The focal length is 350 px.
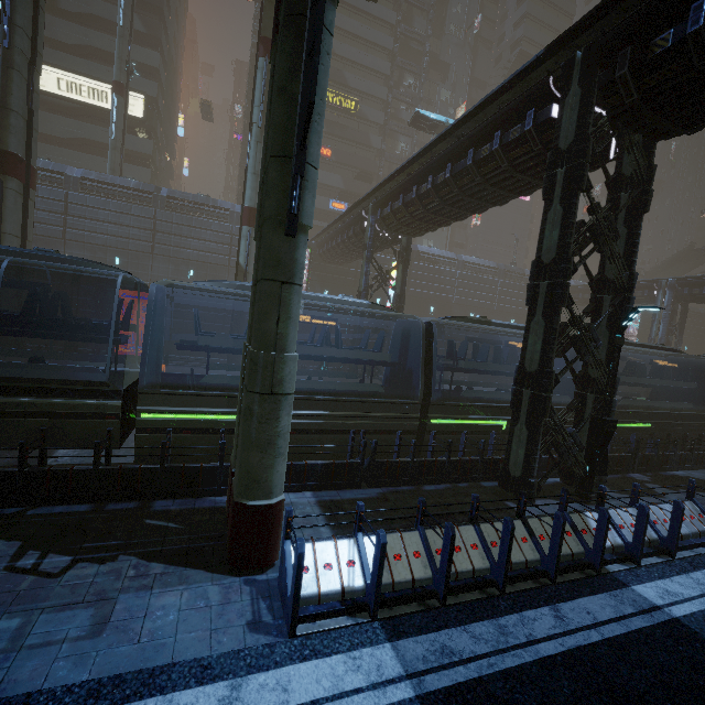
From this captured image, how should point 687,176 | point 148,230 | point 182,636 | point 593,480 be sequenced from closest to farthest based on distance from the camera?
1. point 182,636
2. point 593,480
3. point 148,230
4. point 687,176

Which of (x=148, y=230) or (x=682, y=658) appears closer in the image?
(x=682, y=658)

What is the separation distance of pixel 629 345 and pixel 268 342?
58.0ft

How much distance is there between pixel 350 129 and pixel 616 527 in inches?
1884

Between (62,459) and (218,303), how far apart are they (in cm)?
2174

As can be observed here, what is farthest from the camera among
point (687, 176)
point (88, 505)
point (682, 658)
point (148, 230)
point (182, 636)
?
point (687, 176)

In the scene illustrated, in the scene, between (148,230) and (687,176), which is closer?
(148,230)

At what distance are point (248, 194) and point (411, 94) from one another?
42.1 m

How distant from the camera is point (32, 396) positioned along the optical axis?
781cm

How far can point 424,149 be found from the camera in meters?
15.0

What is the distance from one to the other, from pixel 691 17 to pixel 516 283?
3831cm

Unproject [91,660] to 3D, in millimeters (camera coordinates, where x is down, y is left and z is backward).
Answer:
(3582, 3031, -4102)

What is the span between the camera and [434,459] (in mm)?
10102

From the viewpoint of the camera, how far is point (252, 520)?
5.63m

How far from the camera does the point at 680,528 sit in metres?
7.65

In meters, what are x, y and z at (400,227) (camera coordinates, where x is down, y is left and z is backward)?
(-7.23, -2.77, -20.39)

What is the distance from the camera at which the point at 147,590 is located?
5184 mm

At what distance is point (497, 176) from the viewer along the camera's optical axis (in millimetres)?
12703

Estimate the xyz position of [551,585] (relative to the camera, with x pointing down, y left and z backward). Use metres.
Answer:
(4.22, -3.60, -6.38)

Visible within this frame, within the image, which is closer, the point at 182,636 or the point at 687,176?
the point at 182,636

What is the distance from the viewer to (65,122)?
35.4 meters

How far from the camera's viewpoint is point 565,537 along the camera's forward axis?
23.6 feet

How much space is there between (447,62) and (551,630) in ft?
213
